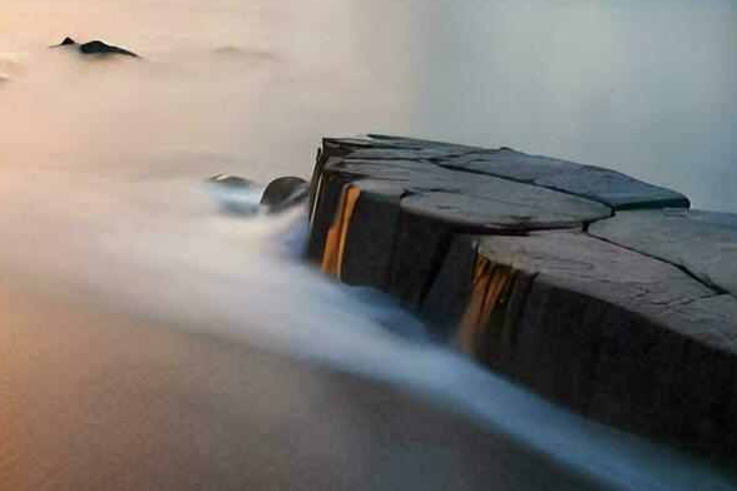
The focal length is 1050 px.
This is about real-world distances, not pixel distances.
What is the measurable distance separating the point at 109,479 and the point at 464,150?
10.7 feet

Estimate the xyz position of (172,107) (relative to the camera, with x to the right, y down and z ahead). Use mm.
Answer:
(-2106, -1482, 11054)

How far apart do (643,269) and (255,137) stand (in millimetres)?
6146

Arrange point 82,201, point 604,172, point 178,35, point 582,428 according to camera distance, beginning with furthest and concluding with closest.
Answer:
1. point 178,35
2. point 82,201
3. point 604,172
4. point 582,428

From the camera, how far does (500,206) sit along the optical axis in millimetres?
5034

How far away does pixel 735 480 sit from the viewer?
3.63m

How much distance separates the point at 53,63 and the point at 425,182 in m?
9.98

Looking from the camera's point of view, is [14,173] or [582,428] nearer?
[582,428]

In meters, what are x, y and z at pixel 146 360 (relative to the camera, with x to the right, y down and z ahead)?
(-0.98, 0.51, 4.61)

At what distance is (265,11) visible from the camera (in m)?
24.2

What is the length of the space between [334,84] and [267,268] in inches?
317

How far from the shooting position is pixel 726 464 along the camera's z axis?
3.66 m

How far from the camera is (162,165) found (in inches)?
332

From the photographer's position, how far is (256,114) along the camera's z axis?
36.6ft

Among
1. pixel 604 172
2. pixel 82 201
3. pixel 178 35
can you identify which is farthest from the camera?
pixel 178 35

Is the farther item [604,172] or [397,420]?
[604,172]

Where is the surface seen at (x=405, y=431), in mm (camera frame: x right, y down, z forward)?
(120, 674, 3997)

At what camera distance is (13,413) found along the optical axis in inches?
156

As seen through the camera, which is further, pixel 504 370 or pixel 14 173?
pixel 14 173

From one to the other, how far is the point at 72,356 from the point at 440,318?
5.36 ft

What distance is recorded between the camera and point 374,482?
3.64m

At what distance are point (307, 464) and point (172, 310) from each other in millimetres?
1745

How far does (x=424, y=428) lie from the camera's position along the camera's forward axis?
4015mm
